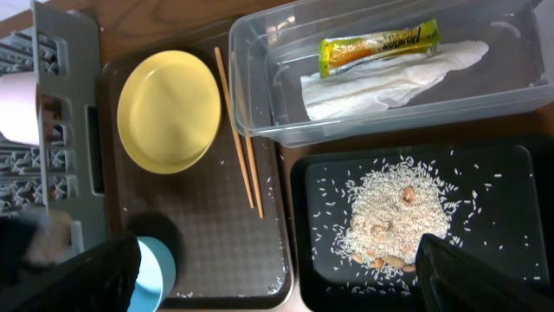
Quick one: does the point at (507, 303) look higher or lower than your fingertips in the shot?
In the shot, the point at (507, 303) appears lower than the fingertips.
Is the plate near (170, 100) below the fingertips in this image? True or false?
False.
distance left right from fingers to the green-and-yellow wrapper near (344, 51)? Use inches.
I'd say 3.2 in right.
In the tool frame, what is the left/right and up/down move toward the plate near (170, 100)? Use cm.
The in-plane displacement from the gripper axis to the plate near (170, 100) amounts to 16.6 cm left and 3.3 cm down.
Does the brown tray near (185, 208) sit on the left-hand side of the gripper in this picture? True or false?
true
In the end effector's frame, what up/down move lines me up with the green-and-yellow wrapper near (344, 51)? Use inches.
The up/down move of the end effector in its own frame that lines it up with the green-and-yellow wrapper near (344, 51) is 1.8 in up.
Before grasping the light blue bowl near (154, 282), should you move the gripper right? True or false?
false
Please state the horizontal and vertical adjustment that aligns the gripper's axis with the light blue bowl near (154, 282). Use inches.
In the gripper's own frame, pointing the fingers straight at the light blue bowl near (154, 282) calls for a shift of 7.4 in left and 11.4 in down.
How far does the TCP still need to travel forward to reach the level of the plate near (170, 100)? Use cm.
Looks like 36.1 cm.
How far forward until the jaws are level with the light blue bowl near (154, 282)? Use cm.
23.8 cm.
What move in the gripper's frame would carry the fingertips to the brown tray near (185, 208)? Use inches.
Using the gripper's own axes, the move from the fingertips to the brown tray near (185, 208) is 5.4 in left, 7.0 in down and 11.0 in forward.
